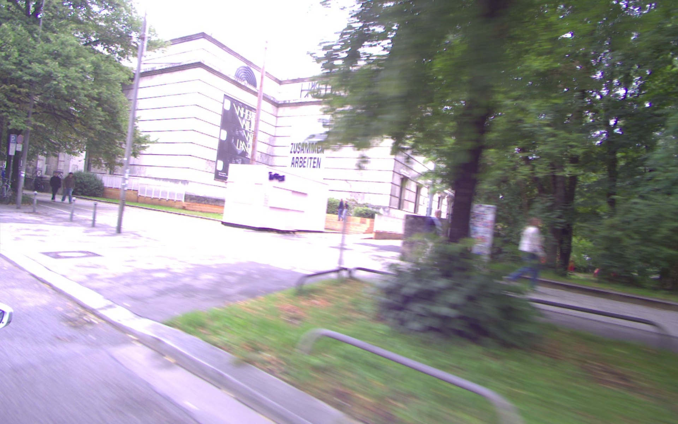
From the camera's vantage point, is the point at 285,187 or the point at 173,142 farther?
the point at 173,142

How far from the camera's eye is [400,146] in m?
5.10

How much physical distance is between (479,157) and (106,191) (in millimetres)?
37840

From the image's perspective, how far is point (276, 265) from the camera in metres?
8.43

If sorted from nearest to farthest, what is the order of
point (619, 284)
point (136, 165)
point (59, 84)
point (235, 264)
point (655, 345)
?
1. point (655, 345)
2. point (235, 264)
3. point (619, 284)
4. point (59, 84)
5. point (136, 165)

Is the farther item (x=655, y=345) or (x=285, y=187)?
(x=285, y=187)

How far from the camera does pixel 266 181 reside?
17.1 metres

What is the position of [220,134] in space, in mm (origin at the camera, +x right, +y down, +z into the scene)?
(-11493, -8033, 33477)

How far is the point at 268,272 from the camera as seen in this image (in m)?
7.46

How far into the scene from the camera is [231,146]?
34727 millimetres

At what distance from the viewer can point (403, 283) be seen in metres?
4.56

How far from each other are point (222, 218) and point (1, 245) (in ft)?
46.0

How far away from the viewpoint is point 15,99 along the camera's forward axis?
592 inches

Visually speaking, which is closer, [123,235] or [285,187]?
[123,235]

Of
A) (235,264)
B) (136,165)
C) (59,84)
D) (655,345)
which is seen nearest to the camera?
(655,345)

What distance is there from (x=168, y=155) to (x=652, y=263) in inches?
1361

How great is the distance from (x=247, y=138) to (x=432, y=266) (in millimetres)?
34624

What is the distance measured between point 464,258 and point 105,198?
107 ft

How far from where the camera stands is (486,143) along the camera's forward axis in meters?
4.46

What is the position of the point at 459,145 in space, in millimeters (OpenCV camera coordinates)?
(1569, -970, 4592)

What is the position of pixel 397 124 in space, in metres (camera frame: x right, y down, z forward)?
(0.45, -0.74, 2.78)

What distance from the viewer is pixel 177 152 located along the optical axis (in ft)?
105

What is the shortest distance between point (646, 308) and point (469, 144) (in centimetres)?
703
